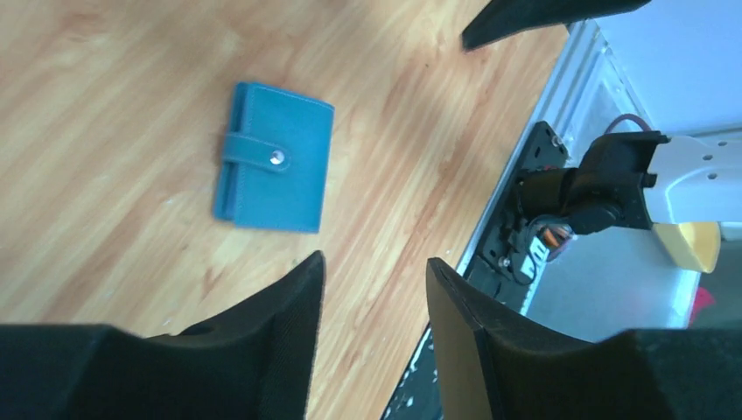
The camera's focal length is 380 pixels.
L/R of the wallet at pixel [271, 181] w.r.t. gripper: left
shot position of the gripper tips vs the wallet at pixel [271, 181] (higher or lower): lower
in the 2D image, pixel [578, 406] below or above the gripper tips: below
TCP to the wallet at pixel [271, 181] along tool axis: 112 millimeters
